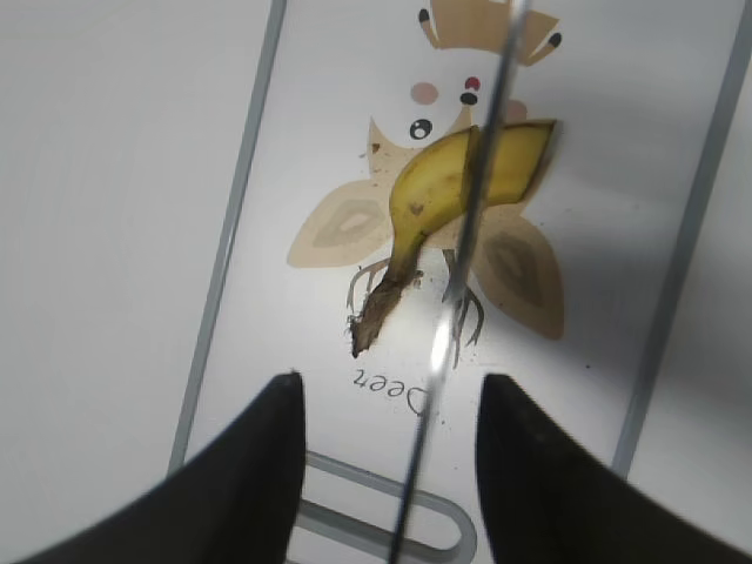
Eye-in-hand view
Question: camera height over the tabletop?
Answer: 11 inches

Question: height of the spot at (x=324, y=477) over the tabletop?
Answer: 0 inches

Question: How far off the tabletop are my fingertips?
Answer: 7 inches

